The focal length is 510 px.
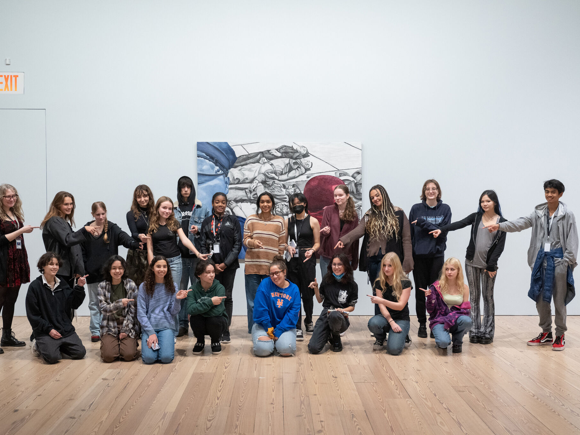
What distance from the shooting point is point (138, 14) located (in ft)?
20.4

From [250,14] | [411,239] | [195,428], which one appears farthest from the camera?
[250,14]

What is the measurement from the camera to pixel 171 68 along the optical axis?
624cm

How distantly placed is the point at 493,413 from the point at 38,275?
531 centimetres

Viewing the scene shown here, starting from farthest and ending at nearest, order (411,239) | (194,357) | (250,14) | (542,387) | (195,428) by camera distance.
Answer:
1. (250,14)
2. (411,239)
3. (194,357)
4. (542,387)
5. (195,428)

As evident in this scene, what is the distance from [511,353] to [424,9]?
13.7 feet

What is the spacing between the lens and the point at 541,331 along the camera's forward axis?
536 cm

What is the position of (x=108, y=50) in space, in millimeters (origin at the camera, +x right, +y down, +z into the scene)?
(-2210, -2029, 6224)

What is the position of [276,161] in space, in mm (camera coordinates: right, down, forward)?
(-170, -684, 6291)

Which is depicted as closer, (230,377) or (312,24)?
(230,377)

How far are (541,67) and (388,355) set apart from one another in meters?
4.23

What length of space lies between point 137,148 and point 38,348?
2721 mm

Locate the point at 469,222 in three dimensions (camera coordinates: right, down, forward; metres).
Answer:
(1.78, 0.05, 5.09)

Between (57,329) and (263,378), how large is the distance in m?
1.90

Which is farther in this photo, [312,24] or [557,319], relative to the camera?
[312,24]

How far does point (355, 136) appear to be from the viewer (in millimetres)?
6323

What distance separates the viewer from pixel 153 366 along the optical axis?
4214 millimetres

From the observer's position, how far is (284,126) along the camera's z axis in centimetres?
630

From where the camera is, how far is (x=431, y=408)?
326 centimetres

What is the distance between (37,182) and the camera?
6233 mm

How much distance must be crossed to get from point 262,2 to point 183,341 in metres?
4.09

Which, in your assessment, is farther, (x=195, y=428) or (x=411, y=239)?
(x=411, y=239)

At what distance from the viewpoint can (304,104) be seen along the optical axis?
6303 millimetres
